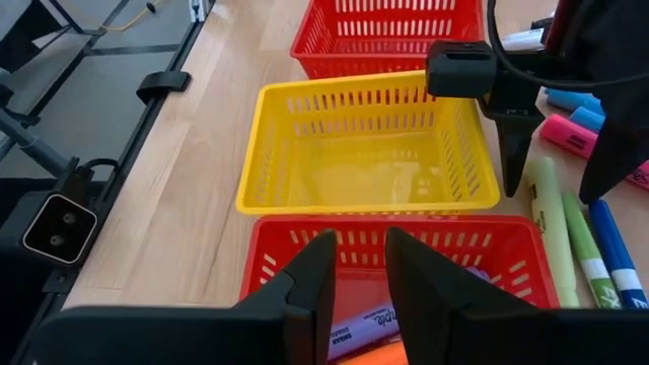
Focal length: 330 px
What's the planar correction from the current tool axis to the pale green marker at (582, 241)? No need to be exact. Shift 15 cm right and 5 cm down.
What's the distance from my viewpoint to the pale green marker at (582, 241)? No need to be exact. Looks like 21 cm.
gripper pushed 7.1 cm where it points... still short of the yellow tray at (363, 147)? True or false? True
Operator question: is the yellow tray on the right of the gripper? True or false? True
